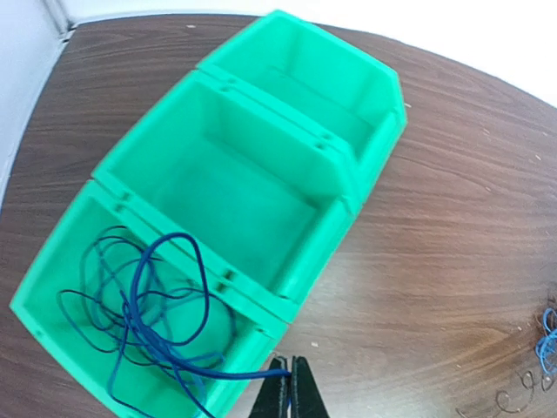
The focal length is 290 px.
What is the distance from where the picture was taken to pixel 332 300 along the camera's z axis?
0.260 metres

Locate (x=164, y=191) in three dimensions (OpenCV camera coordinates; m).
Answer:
(-0.117, -0.026, 0.264)

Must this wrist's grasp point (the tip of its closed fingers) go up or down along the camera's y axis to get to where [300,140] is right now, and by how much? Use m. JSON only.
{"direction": "up", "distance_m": 0.109}

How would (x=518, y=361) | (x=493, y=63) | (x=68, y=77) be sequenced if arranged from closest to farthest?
(x=518, y=361) < (x=68, y=77) < (x=493, y=63)

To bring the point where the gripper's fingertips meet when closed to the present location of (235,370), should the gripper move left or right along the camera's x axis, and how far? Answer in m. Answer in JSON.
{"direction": "left", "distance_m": 0.038}

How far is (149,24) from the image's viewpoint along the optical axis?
1.067 feet

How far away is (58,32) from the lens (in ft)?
1.064

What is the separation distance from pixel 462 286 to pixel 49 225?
0.454 metres

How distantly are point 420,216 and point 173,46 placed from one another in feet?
1.205

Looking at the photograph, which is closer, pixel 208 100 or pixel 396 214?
pixel 208 100

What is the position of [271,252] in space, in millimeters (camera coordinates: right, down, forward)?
(-13, 32, 262)

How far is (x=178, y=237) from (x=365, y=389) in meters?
0.219

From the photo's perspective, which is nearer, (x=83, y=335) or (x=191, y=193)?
(x=83, y=335)

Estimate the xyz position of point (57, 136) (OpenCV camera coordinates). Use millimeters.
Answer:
(-269, -96, 264)

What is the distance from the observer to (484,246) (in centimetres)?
30.1

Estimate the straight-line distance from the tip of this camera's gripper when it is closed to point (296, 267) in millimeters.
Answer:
125

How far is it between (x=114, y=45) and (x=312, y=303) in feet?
1.349

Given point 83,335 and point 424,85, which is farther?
point 424,85

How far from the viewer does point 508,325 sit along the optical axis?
27.8cm

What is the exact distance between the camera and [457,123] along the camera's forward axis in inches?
13.67

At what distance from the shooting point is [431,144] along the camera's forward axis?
32.7 cm

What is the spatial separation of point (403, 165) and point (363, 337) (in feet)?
0.625

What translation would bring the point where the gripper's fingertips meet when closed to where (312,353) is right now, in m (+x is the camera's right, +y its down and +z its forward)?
(0.022, 0.070, 0.151)

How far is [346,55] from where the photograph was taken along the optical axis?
0.256m

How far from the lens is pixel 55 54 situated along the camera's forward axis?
0.310 metres

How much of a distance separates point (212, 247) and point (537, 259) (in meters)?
0.431

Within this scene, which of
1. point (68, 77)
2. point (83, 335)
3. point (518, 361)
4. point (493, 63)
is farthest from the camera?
point (493, 63)
